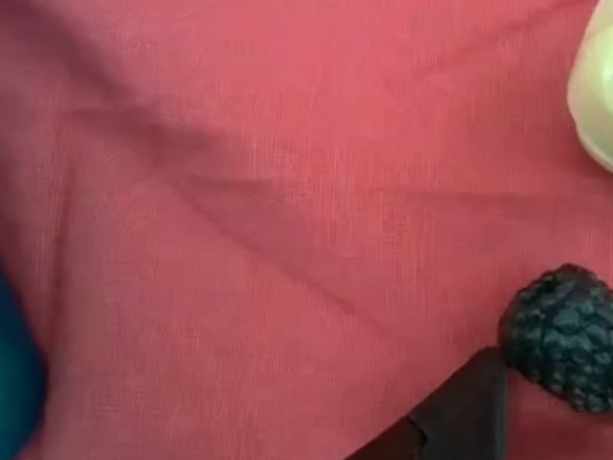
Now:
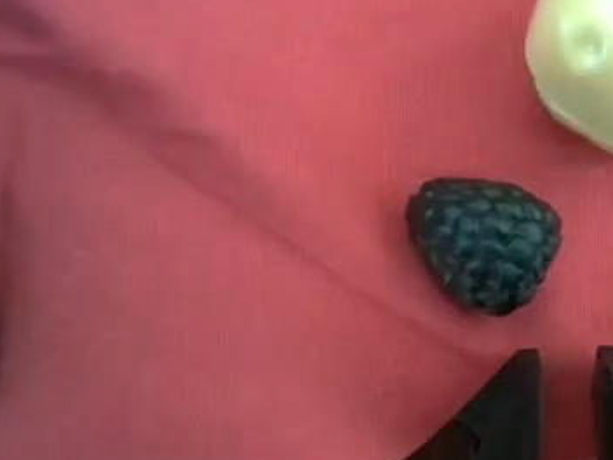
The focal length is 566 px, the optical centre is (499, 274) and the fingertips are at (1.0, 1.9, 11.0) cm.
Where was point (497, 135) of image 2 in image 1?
[538, 176]
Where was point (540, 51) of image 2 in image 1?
[582, 97]
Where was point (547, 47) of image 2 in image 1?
[589, 94]
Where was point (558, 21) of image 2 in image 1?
[600, 69]
